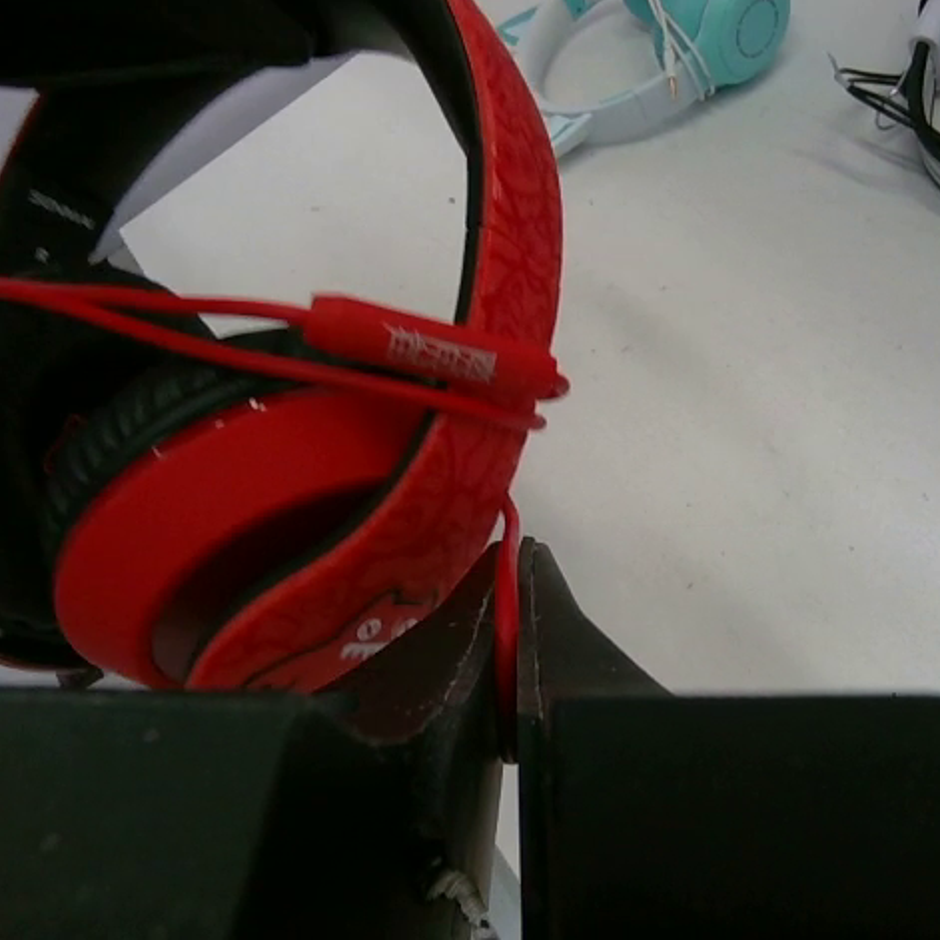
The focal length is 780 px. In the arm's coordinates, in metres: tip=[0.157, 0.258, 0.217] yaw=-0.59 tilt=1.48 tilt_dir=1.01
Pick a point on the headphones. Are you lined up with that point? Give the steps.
Headphones: at (166, 505)
Where the gripper would land if lowered straight down: (688, 785)
Offset right in the image ≈ -0.048 m
Offset up in the image ≈ -0.002 m
Image right, in the arm's axes = (cos(yaw), sin(yaw)) = (cos(-0.59), sin(-0.59)) = (0.831, -0.556)
Image up, in the arm's axes = (-sin(yaw), cos(yaw)) = (0.556, 0.831)
Move = offset right × image right + offset up × image up = -0.048 × (0.831, -0.556) + (-0.002) × (0.556, 0.831) = (-0.041, 0.025) m
Target = tip + move = (0.157, 0.258) + (-0.041, 0.025) = (0.116, 0.283) m
Length of the move = √((-0.041)² + 0.025²) = 0.048 m
Lined up (within 0.02 m)? 0.048 ≥ 0.02, so no
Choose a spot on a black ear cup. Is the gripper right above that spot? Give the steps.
Black ear cup: at (6, 376)
Where the gripper would land if lowered straight down: (688, 785)
Offset right in the image ≈ -0.100 m
Offset up in the image ≈ 0.038 m
Image right, in the arm's axes = (cos(yaw), sin(yaw)) = (cos(-0.59), sin(-0.59)) = (0.831, -0.556)
Image up, in the arm's axes = (-sin(yaw), cos(yaw)) = (0.556, 0.831)
Move = offset right × image right + offset up × image up = -0.100 × (0.831, -0.556) + 0.038 × (0.556, 0.831) = (-0.062, 0.087) m
Target = tip + move = (0.157, 0.258) + (-0.062, 0.087) = (0.095, 0.345) m
Length of the move = √((-0.062)² + 0.087²) = 0.107 m
Lined up (within 0.02 m)? 0.107 ≥ 0.02, so no
